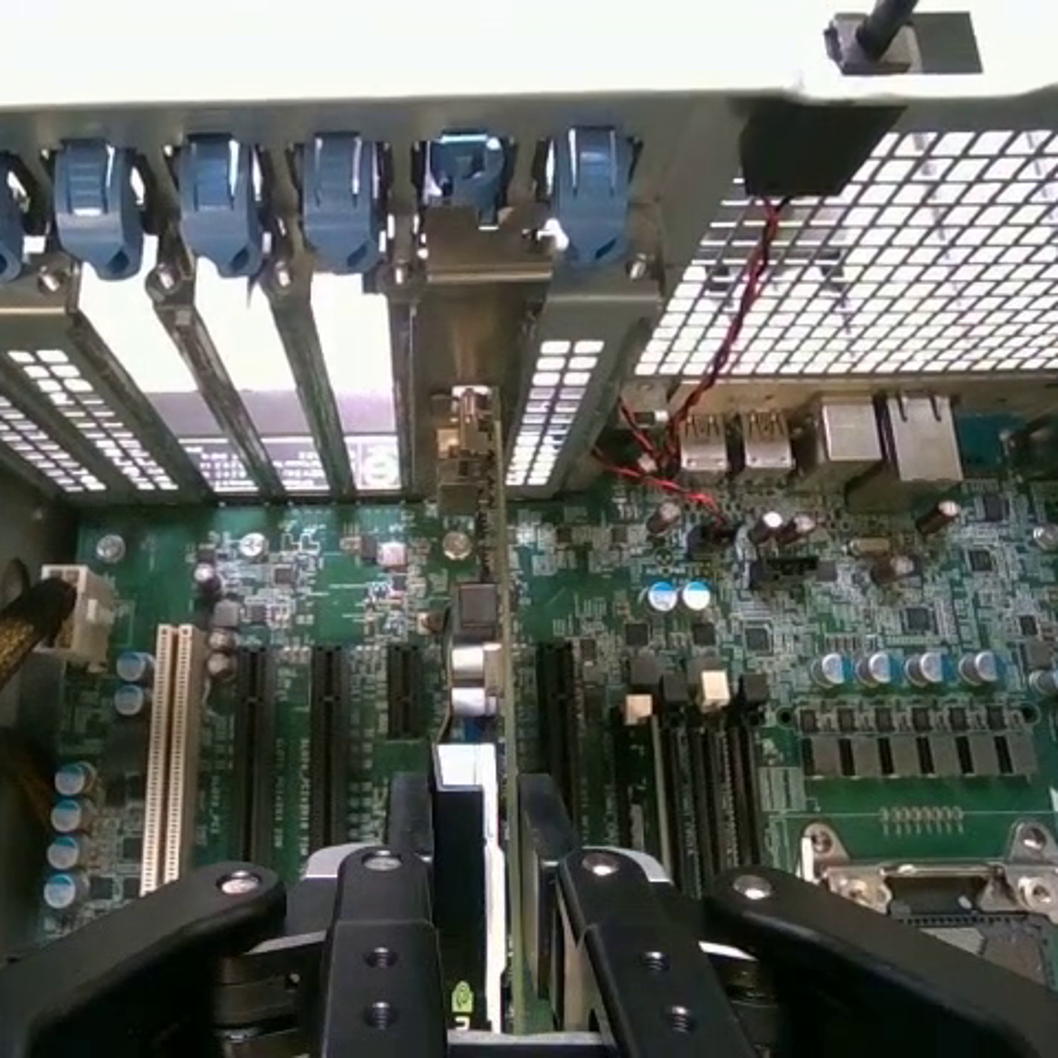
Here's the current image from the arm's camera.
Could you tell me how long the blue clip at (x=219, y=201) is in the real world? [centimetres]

2.2 centimetres

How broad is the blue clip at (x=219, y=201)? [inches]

0.5 inches

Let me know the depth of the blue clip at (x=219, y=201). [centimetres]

13.6 centimetres

